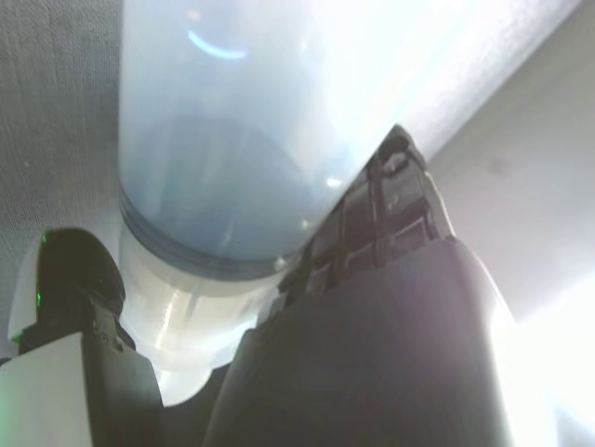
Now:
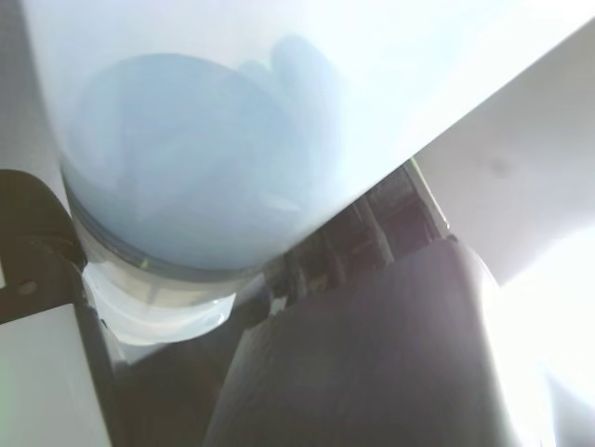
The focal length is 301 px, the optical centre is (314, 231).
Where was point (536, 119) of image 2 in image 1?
[556, 167]
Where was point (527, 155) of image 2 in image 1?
[548, 201]
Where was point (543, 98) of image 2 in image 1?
[562, 147]
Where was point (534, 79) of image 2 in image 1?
[552, 130]
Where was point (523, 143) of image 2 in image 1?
[544, 189]
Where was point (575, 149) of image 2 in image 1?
out of view
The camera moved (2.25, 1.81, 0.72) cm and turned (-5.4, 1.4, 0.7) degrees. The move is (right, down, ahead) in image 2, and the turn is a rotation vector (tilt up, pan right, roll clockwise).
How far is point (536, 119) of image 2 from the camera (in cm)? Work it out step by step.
Same point in image 1: (556, 167)
Lens distortion: small
Corrected for the turn = (556, 167) rotated by (5.4, -1.4, -0.7) degrees = (549, 135)
Shift in y = 135 - 119 = 16 px
Pixels from centre = 135 - 231 = -96 px
Depth = (focal length × move down - pixels from centre × move ahead) / shift = (301 × 1.81 - (-96) × 0.72) / 16 = (544.81 - (-69.12)) / 16 = 613.93 / 16 = 38.4 cm
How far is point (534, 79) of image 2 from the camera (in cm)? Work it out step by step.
Same point in image 1: (552, 130)
Lens distortion: small
Corrected for the turn = (552, 130) rotated by (5.4, -1.4, -0.7) degrees = (547, 97)
Shift in y = 97 - 79 = 18 px
Pixels from centre = 97 - 231 = -134 px
Depth = (focal length × move down - pixels from centre × move ahead) / shift = (301 × 1.81 - (-134) × 0.72) / 18 = (544.81 - (-96.48)) / 18 = 641.29 / 18 = 35.6 cm
